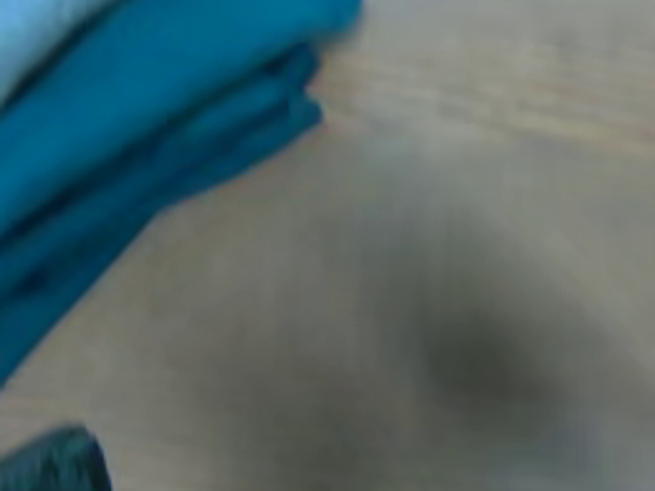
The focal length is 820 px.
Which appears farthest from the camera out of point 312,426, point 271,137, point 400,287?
point 271,137

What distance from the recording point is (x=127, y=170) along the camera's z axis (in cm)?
35.6

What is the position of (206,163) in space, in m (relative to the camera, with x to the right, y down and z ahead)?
(-0.051, -0.036, 0.374)

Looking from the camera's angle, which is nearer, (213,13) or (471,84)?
(213,13)

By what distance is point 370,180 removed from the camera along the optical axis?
378 millimetres

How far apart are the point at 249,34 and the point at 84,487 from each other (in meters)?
0.282

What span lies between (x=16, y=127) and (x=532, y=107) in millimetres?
226

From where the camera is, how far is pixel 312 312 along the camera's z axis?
1.132ft

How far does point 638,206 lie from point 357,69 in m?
0.155

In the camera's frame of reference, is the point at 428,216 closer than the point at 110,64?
No

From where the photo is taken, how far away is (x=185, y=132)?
1.183ft

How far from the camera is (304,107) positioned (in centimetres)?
38.9

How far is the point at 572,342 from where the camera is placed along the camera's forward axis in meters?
0.330

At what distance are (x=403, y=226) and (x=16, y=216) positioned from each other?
14.9 cm

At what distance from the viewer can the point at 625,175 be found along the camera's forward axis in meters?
0.372

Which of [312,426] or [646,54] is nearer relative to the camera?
[312,426]

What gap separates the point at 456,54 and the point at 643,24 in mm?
109

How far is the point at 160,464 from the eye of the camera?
0.318 m

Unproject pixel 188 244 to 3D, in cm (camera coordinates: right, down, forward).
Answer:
(-5.6, -0.1, 36.5)

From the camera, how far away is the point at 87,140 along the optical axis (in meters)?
0.324

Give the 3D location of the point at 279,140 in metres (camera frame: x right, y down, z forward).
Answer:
(-0.021, -0.049, 0.387)

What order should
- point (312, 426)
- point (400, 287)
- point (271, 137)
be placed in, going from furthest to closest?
1. point (271, 137)
2. point (400, 287)
3. point (312, 426)

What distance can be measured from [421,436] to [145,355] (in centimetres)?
11.1
